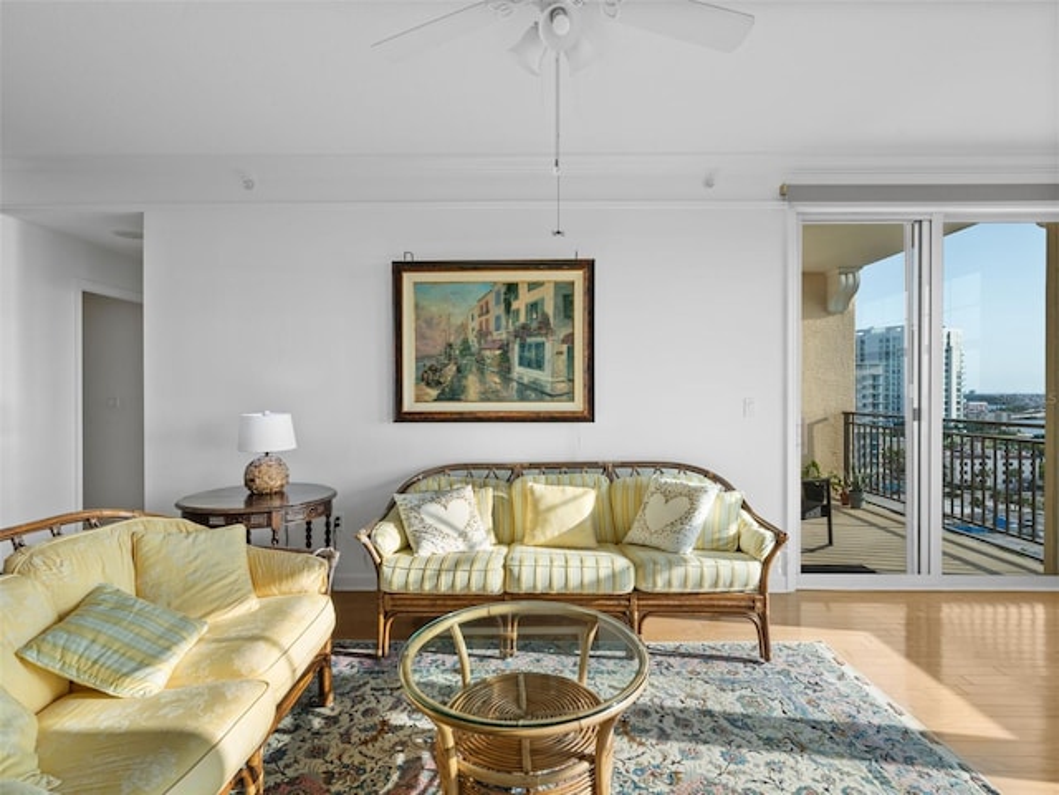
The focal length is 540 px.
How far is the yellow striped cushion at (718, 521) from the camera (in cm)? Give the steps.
Opposite edges: (721, 490), (721, 551)
Actual span ≈ 35.5 cm
Apparent span = 551 - 490 = 61 px
Depth = focal length × actual span / apparent span = 540 × 35.5 / 61 = 314.3 cm
